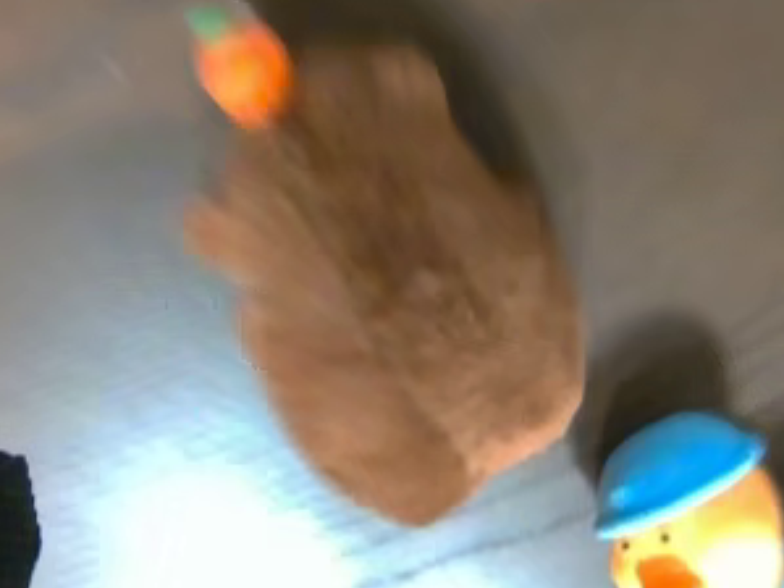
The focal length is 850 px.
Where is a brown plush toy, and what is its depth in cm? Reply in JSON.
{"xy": [386, 250], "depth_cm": 17.5}
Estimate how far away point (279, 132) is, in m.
0.19
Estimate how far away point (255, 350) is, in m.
0.19
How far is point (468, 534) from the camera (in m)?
0.27
